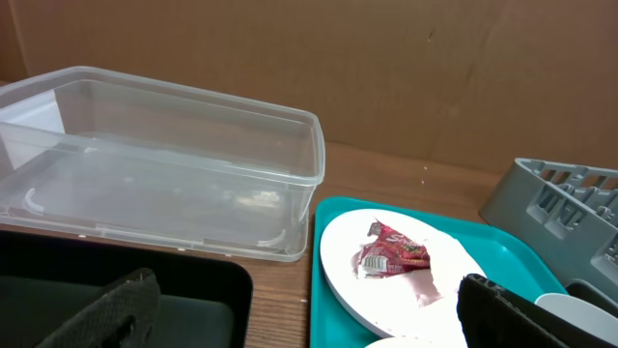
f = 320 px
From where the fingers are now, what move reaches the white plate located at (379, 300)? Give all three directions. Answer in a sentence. The hand-frame displacement from the fingertips to the white plate located at (379, 300) is 2.7 inches right, 6.7 inches down and 5.9 inches forward.
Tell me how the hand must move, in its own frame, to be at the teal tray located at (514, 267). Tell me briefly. Move 10.4 inches right, 8.3 inches down and 9.4 inches forward.
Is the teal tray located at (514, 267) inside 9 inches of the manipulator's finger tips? no
